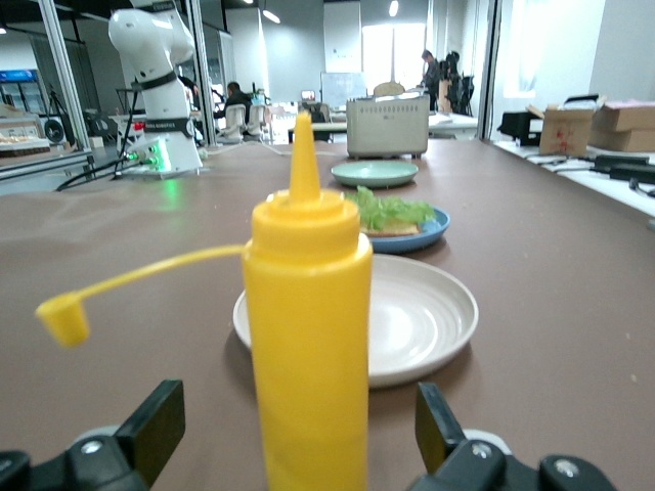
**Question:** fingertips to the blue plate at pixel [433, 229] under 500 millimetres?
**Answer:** yes

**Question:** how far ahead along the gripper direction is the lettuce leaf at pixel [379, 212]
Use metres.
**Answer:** ~0.383 metres

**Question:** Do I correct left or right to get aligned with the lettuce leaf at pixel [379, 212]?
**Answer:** right

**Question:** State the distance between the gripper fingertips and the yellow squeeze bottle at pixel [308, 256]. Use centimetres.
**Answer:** ~7.0 centimetres

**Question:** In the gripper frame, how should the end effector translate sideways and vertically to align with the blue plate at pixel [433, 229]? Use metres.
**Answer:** right: 0.151 metres / up: 0.041 metres

